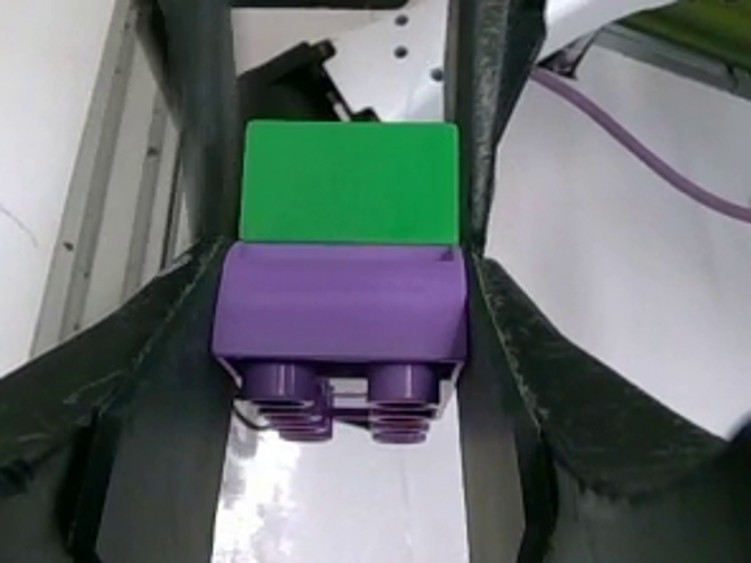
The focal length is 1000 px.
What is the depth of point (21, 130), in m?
0.589
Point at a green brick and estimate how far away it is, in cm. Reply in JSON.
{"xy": [351, 183], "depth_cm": 14.7}
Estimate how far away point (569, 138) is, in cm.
80.5
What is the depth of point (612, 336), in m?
0.696
